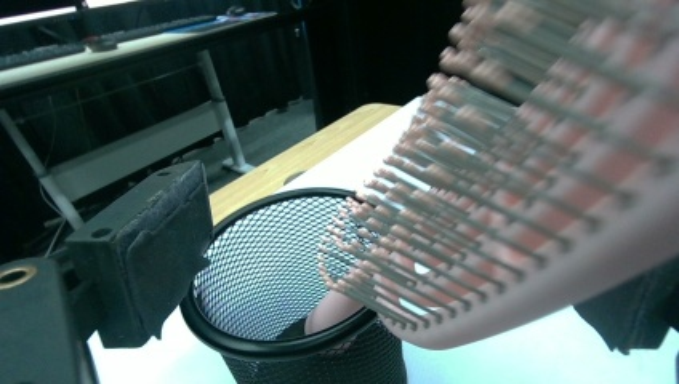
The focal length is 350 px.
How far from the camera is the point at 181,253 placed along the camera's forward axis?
0.281 feet

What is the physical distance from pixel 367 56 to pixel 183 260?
151.8 cm

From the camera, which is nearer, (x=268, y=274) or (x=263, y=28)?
(x=268, y=274)

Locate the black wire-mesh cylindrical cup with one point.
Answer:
[273, 271]

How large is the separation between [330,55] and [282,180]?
48.81 inches

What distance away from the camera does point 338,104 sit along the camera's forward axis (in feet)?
5.386

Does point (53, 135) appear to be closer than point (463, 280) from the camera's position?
No

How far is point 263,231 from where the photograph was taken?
0.172 metres

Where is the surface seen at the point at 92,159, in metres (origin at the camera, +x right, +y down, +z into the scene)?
(-0.968, -0.127, 1.355)

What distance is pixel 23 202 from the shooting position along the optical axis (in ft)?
4.050

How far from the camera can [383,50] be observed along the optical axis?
142.5 centimetres

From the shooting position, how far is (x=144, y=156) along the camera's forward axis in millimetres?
1507

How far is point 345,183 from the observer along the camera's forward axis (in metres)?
0.362

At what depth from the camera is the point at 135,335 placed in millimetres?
69

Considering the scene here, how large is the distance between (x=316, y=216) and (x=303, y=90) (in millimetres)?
2507

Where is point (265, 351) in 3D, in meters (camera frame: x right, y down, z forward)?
(-0.022, 0.047, 0.102)

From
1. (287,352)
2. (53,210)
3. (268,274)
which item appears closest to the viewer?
(287,352)

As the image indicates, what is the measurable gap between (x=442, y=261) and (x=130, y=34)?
1.476 meters
